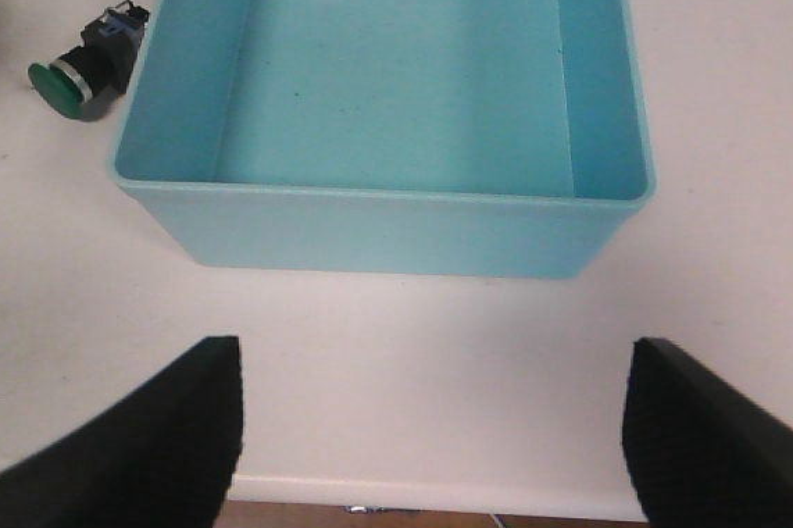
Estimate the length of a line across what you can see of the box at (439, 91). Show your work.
True size ≈ 23.5 cm
Endpoints: (132, 91), (638, 91)
Size in the image = 638 − 132 = 506 px
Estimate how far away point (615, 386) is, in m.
0.36
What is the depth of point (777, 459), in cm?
7.8
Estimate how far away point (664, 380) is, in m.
0.10
